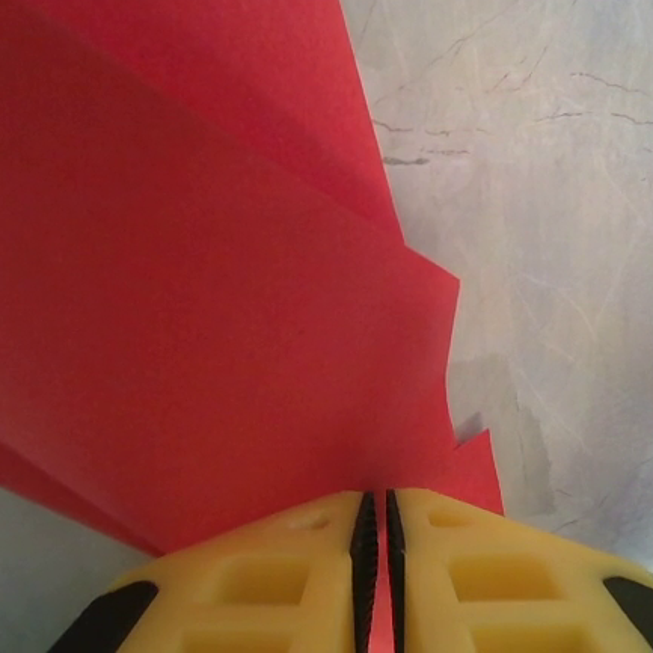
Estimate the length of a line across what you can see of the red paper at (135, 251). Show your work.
Actual size ≈ 3.9 cm
Opposite edges: (10, 448), (213, 129)
Size in the image = √((213 − 10)² + (448 − 129)²) = 378 px
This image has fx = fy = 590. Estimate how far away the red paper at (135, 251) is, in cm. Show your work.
Distance from the camera = focal length × actual size / size in the image = 590 × 3.9 / 378 = 6.1 cm
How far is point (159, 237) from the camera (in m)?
0.062
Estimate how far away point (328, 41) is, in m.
0.069
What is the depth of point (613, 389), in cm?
13.1
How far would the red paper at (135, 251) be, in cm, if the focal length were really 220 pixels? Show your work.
Distance from the camera = focal length × actual size / size in the image = 220 × 3.9 / 378 = 2.3 cm
